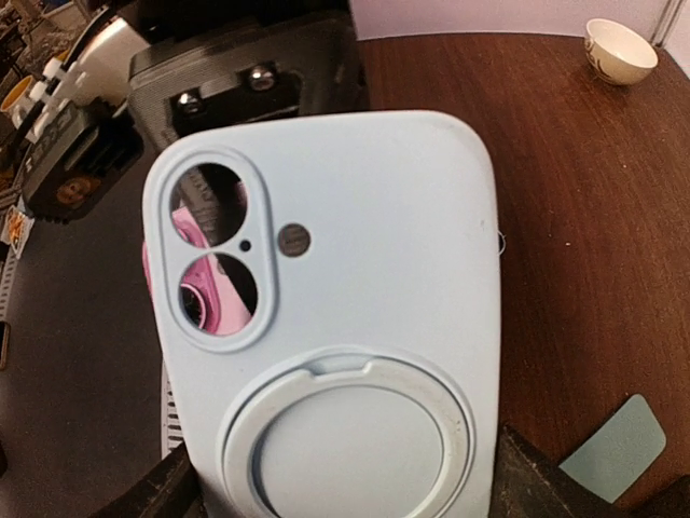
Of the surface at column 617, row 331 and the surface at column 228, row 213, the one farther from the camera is the surface at column 617, row 331.
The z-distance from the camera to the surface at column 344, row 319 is 0.066m.
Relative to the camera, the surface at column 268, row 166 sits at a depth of 0.064m.
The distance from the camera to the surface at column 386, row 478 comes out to 0.070m.
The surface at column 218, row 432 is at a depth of 0.066m.
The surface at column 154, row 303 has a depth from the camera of 0.065m.
